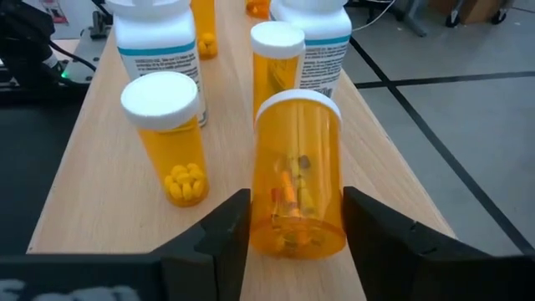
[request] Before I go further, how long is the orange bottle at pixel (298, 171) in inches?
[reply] 2.7 inches.
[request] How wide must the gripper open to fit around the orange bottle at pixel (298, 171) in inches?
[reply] 1.3 inches.
